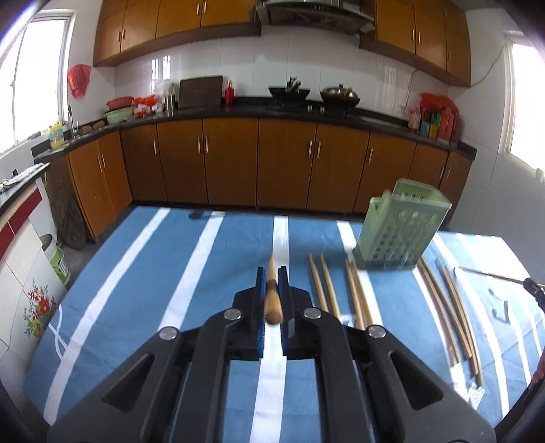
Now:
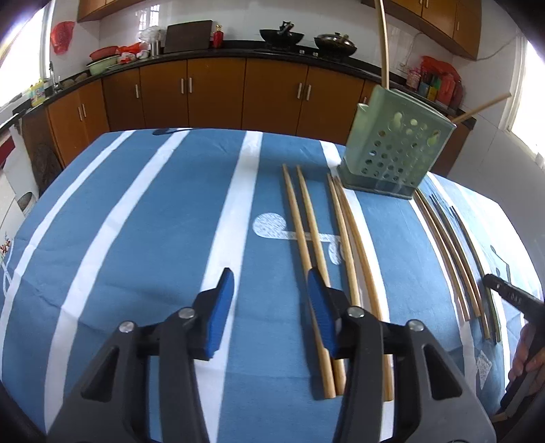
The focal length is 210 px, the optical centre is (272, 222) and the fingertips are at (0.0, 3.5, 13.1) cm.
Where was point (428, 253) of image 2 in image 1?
[426, 315]
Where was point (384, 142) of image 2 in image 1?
[390, 234]
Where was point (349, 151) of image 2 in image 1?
[363, 241]
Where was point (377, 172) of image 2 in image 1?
[385, 256]
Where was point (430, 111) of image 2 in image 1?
[428, 204]
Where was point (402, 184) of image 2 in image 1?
[406, 259]
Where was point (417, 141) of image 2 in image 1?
[418, 227]
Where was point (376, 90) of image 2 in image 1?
[385, 198]
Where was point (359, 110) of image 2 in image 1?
[371, 207]
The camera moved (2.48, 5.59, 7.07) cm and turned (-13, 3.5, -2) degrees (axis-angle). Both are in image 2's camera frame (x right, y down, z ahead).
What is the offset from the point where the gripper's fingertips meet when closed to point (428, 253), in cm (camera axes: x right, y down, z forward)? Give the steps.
Same point in image 1: (426, 315)
Lens distortion: too large to triangulate
Depth by eye ≈ 20.5 cm
Right of the camera ≈ 19.5 cm
Down from the camera ≈ 3.9 cm
From the fingertips = (right, down, depth) - fingertips = (19.5, 3.9, 20.5) - (0.0, 3.5, 13.1) = (19.5, 0.4, 7.4) cm
Would closing now pinch that exact spot? no
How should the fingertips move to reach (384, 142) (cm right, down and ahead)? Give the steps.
Same point in image 1: (390, 234)
Lens distortion: too large to triangulate
Depth by eye ≈ 21.3 cm
Right of the camera ≈ 13.5 cm
Down from the camera ≈ -9.6 cm
From the fingertips = (right, down, depth) - fingertips = (13.5, -9.6, 21.3) - (0.0, 3.5, 13.1) = (13.5, -13.1, 8.2) cm
Would closing now pinch that exact spot? no
